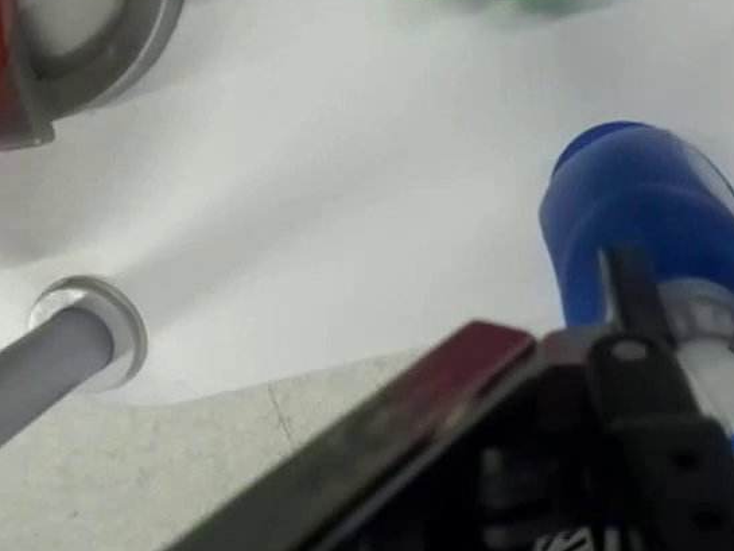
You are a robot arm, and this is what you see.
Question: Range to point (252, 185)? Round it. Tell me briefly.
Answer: Roughly 34 centimeters from the viewpoint.

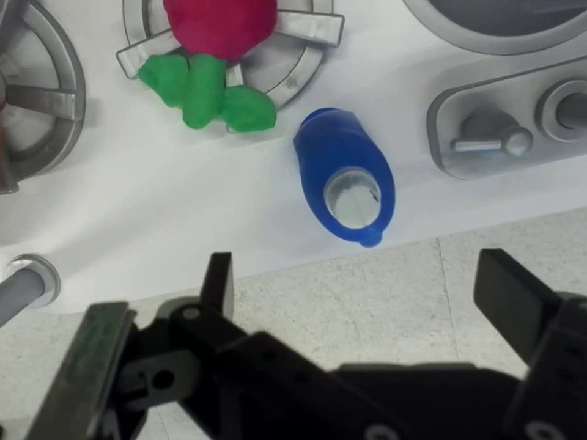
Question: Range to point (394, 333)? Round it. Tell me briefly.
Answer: Roughly 80 centimeters from the viewpoint.

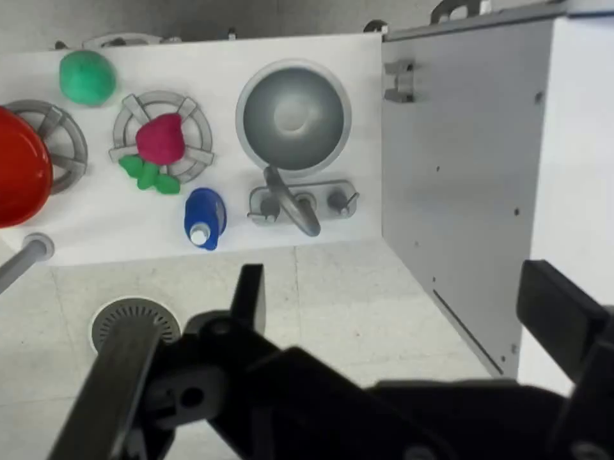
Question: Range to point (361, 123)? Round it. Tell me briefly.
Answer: Roughly 66 centimeters from the viewpoint.

